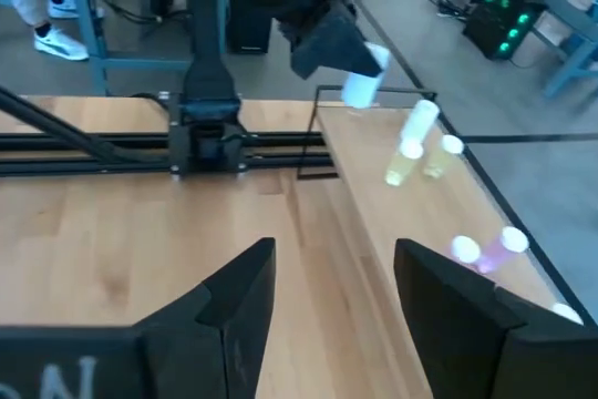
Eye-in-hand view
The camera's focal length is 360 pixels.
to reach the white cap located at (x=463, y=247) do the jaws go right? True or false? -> True
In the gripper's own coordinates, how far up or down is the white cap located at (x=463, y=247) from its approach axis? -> Down by 11.2 cm
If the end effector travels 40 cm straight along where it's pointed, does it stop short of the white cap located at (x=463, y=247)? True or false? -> False
